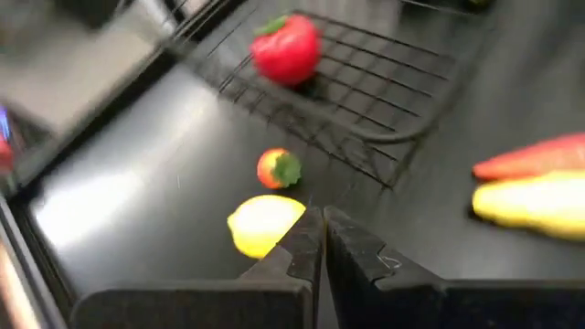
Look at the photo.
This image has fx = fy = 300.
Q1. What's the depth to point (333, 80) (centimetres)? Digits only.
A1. 31.7

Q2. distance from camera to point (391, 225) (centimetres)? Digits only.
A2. 23.7

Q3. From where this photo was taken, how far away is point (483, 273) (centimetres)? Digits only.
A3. 20.7

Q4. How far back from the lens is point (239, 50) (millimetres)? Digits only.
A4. 376

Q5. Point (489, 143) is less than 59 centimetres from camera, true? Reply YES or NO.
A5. YES.

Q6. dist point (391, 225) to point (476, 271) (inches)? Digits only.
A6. 2.6

